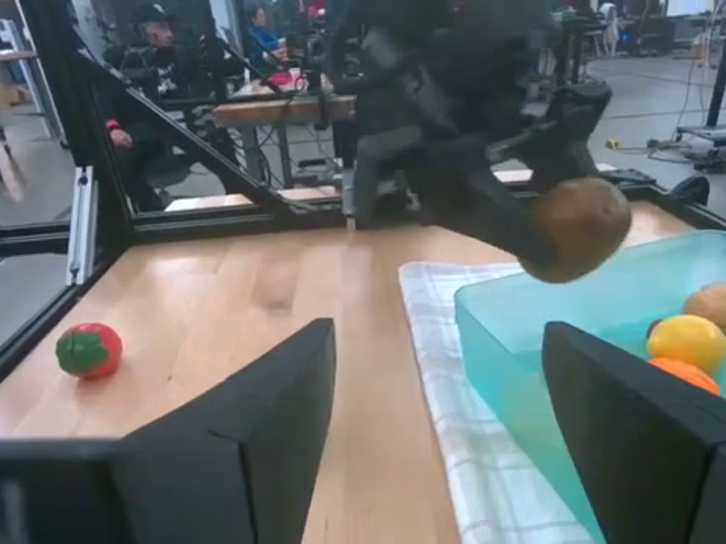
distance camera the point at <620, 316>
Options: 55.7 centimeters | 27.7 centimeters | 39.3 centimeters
39.3 centimeters
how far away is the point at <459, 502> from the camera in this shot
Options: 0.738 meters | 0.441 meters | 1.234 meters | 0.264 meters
0.264 meters
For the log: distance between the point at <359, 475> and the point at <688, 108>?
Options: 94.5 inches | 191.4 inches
191.4 inches
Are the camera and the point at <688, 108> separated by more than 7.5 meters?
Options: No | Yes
No
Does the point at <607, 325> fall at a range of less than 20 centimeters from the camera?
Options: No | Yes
No
